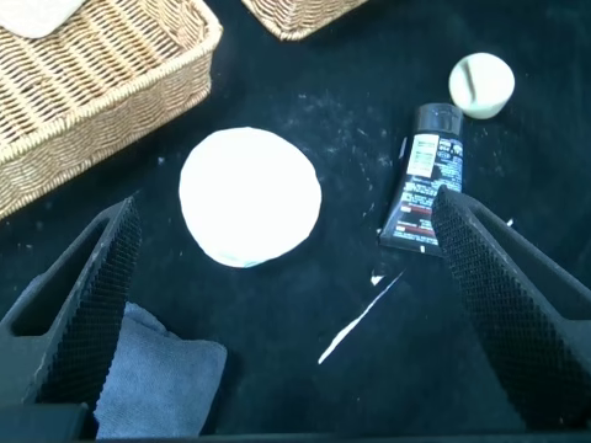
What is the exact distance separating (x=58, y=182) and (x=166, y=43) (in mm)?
157

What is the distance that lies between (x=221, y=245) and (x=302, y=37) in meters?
0.245

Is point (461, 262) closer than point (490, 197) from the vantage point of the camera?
Yes

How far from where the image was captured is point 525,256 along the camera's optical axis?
9.5 cm

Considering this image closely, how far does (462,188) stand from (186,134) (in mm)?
243

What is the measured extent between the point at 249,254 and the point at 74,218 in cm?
13.4

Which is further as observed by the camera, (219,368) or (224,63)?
(224,63)

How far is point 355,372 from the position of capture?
302 mm

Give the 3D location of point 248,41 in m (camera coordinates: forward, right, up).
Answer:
(0.379, -0.046, 0.174)

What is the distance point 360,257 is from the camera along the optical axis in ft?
1.103

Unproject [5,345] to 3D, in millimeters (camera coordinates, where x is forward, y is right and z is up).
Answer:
(65, -51, -22)

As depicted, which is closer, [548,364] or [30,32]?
[548,364]

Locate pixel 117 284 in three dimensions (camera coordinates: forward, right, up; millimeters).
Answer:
(98, -46, -16)

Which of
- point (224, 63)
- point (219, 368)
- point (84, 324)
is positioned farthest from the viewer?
point (224, 63)

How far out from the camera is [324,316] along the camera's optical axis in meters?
0.310

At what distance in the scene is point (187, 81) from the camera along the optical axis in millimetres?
298

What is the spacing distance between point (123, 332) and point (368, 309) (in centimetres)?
18.5

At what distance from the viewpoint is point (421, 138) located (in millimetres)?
352

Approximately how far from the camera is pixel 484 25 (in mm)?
483

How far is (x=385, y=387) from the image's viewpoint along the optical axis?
1.000 feet

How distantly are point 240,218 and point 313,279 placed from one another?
8.1cm

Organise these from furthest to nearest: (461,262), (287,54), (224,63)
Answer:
1. (287,54)
2. (224,63)
3. (461,262)

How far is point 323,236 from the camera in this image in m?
0.333
